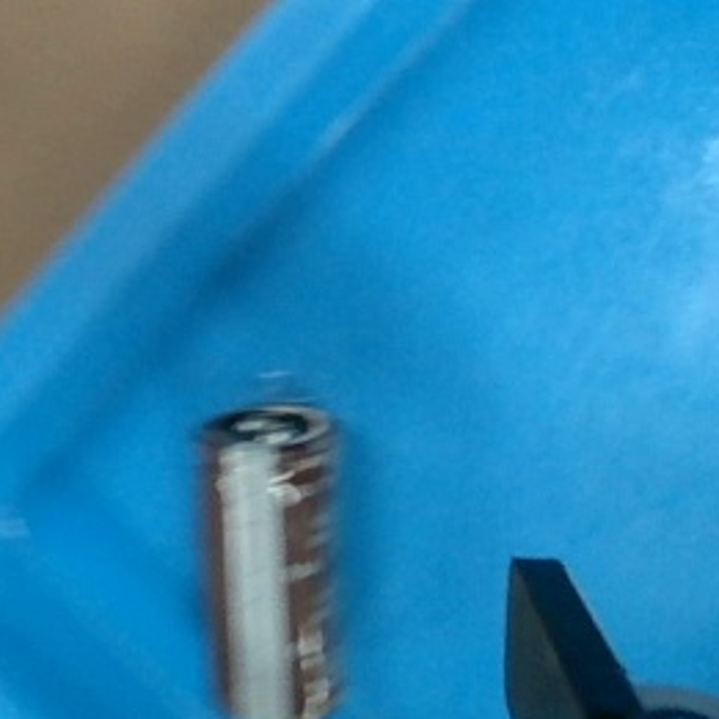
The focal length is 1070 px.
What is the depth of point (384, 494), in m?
0.24
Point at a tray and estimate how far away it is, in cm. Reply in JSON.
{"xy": [692, 230], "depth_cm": 21.7}
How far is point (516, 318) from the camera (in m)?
0.23
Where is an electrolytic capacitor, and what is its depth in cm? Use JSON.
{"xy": [274, 566], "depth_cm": 21.5}
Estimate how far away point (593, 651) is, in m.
0.12
